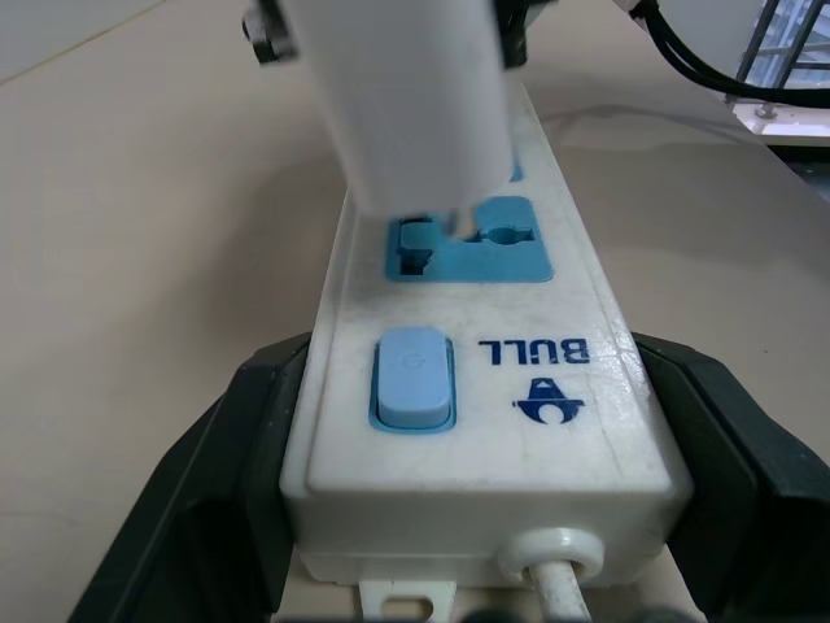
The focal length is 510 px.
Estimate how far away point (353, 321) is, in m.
0.092
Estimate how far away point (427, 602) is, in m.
0.087
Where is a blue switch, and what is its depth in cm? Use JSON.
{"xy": [411, 380], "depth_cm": 7.7}
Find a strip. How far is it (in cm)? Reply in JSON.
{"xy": [480, 428], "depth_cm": 7.5}
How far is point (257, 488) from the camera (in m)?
0.063
